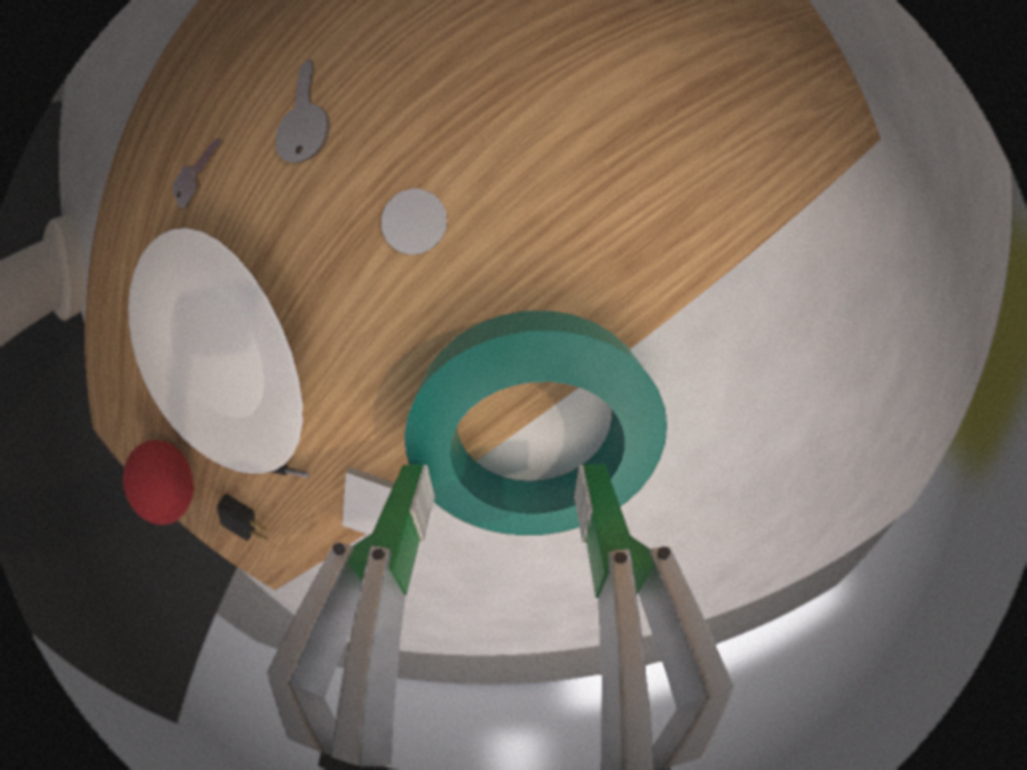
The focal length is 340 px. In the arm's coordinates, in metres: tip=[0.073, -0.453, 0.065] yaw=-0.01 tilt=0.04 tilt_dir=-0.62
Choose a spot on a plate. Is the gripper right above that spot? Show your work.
Plate: at (214, 353)
Where the gripper would land: (503, 440)
Offset right in the picture ~ -0.158 m
Offset up in the picture ~ 0.059 m
Picture right, in the arm's axes = (cos(yaw), sin(yaw)) = (cos(-0.01), sin(-0.01)) = (1.000, -0.010)
Picture up, in the arm's axes = (-sin(yaw), cos(yaw)) = (0.010, 1.000)
Move = offset right * picture right + offset up * picture up = -0.158 * (1.000, -0.010) + 0.059 * (0.010, 1.000) = (-0.157, 0.061) m
Goal = tip + move = (0.073, -0.453) + (-0.157, 0.061) = (-0.084, -0.392) m
Length of the move = sqrt((-0.157)**2 + 0.061**2) = 0.168 m
Lined up (within 0.02 m)? 0.168 >= 0.02, so no
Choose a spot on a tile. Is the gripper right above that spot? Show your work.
Tile: at (369, 501)
Where the gripper would land: (503, 440)
Offset right in the picture ~ -0.084 m
Offset up in the picture ~ -0.044 m
Picture right, in the arm's axes = (cos(yaw), sin(yaw)) = (cos(-0.01), sin(-0.01)) = (1.000, -0.010)
Picture up, in the arm's axes = (-sin(yaw), cos(yaw)) = (0.010, 1.000)
Move = offset right * picture right + offset up * picture up = -0.084 * (1.000, -0.010) + (-0.044) * (0.010, 1.000) = (-0.084, -0.043) m
Goal = tip + move = (0.073, -0.453) + (-0.084, -0.043) = (-0.011, -0.496) m
Length of the move = sqrt((-0.084)**2 + (-0.043)**2) = 0.094 m
Lined up (within 0.02 m)? 0.094 >= 0.02, so no
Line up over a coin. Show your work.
Coin: at (414, 222)
Where the gripper would land: (503, 440)
Offset right in the picture ~ -0.030 m
Offset up in the picture ~ 0.105 m
Picture right, in the arm's axes = (cos(yaw), sin(yaw)) = (cos(-0.01), sin(-0.01)) = (1.000, -0.010)
Picture up, in the arm's axes = (-sin(yaw), cos(yaw)) = (0.010, 1.000)
Move = offset right * picture right + offset up * picture up = -0.030 * (1.000, -0.010) + 0.105 * (0.010, 1.000) = (-0.029, 0.105) m
Goal = tip + move = (0.073, -0.453) + (-0.029, 0.105) = (0.044, -0.348) m
Length of the move = sqrt((-0.029)**2 + 0.105**2) = 0.109 m
Lined up to begin with (within 0.02 m)? 0.109 >= 0.02, so no
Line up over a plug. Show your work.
Plug: at (238, 518)
Where the gripper would land: (503, 440)
Offset right in the picture ~ -0.212 m
Offset up in the picture ~ -0.072 m
Picture right, in the arm's axes = (cos(yaw), sin(yaw)) = (cos(-0.01), sin(-0.01)) = (1.000, -0.010)
Picture up, in the arm's axes = (-sin(yaw), cos(yaw)) = (0.010, 1.000)
Move = offset right * picture right + offset up * picture up = -0.212 * (1.000, -0.010) + (-0.072) * (0.010, 1.000) = (-0.213, -0.070) m
Goal = tip + move = (0.073, -0.453) + (-0.213, -0.070) = (-0.140, -0.523) m
Length of the move = sqrt((-0.213)**2 + (-0.070)**2) = 0.224 m
Lined up to begin with (within 0.02 m)? 0.224 >= 0.02, so no
